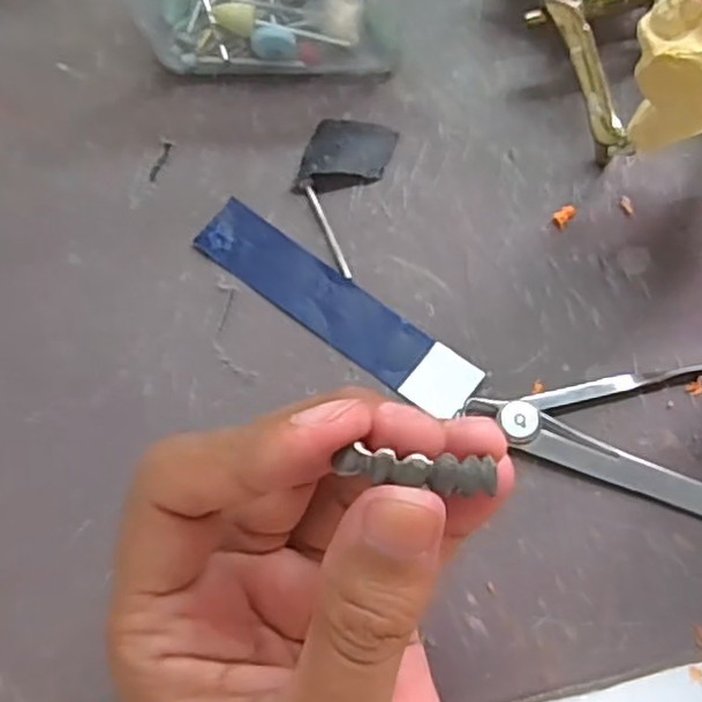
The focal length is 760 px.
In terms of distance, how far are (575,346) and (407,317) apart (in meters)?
0.06

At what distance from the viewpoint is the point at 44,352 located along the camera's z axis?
25.4cm

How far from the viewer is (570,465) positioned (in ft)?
0.72

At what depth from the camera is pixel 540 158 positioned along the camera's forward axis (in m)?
0.26

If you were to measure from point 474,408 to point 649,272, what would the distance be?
0.08m

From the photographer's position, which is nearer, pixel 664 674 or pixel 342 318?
pixel 664 674

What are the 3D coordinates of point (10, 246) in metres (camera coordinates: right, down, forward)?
(-0.109, -0.032, 0.270)

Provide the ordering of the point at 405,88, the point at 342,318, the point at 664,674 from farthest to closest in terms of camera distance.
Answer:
the point at 405,88 > the point at 342,318 > the point at 664,674

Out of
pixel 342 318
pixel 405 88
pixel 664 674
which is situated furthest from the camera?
pixel 405 88

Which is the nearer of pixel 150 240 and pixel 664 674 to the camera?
pixel 664 674

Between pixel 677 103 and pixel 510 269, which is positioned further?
pixel 510 269

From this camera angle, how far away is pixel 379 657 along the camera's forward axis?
5.21 inches

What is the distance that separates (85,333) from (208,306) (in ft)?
0.13

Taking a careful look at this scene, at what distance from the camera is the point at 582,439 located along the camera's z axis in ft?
0.73

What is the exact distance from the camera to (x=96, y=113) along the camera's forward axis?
288 mm

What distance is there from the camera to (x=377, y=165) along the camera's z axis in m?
0.27

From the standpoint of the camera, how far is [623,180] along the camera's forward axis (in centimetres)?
25.8

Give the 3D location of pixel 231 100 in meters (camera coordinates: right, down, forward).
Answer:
(-0.040, -0.085, 0.285)

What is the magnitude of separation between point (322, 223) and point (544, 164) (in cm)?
7.9

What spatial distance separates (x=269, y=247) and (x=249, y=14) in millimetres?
78

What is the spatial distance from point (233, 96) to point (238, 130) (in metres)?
0.01

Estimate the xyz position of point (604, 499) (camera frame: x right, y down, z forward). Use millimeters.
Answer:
(77, 45, 217)

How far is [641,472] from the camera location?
217 millimetres
